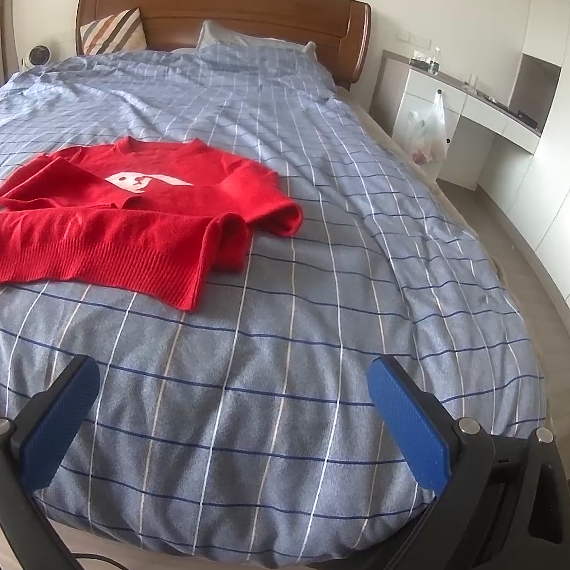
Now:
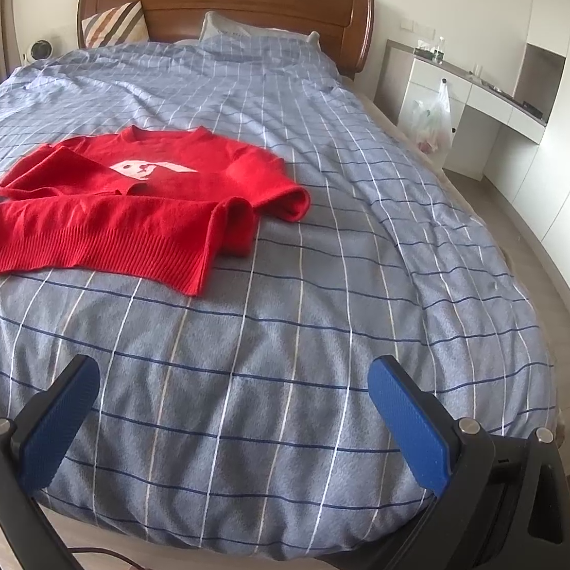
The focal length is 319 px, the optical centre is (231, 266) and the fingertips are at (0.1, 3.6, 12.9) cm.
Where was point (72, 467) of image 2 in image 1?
[68, 476]
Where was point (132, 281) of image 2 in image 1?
[127, 295]
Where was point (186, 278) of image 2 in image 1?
[180, 293]
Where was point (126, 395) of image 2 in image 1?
[122, 406]
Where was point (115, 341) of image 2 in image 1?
[110, 354]
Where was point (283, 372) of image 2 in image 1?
[274, 386]
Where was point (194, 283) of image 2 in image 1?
[188, 298]
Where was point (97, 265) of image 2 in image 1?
[93, 279]
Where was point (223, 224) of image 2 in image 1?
[217, 240]
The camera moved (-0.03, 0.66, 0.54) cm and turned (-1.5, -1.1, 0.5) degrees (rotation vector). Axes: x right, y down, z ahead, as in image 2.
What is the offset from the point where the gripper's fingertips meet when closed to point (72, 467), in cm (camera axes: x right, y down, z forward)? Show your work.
Same point in image 1: (68, 476)
Lens distortion: too large to triangulate
Estimated depth ≈ 19.9 cm
Right of the camera ≈ -13.1 cm
Down from the camera ≈ 16.5 cm
Offset = (right, down, depth) - fingertips = (-13.1, 16.5, 19.9) - (0.1, 3.6, 12.9) = (-13.2, 12.9, 7.0) cm
Between the fingers? no
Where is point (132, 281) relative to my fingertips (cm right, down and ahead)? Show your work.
Same point in image 1: (127, 295)
Lens distortion: small
Corrected for the turn = (127, 295) rotated by (1.5, 1.1, -0.5) degrees = (134, 287)
Disparity in y = 287 - 281 = 6 px, too small to triangulate
Estimated depth ≈ 27.3 cm
Right of the camera ≈ -8.9 cm
Down from the camera ≈ 1.3 cm
Offset = (right, down, depth) - fingertips = (-8.9, 1.3, 27.3) - (0.1, 3.6, 12.9) = (-9.0, -2.3, 14.4) cm
Between the fingers? no
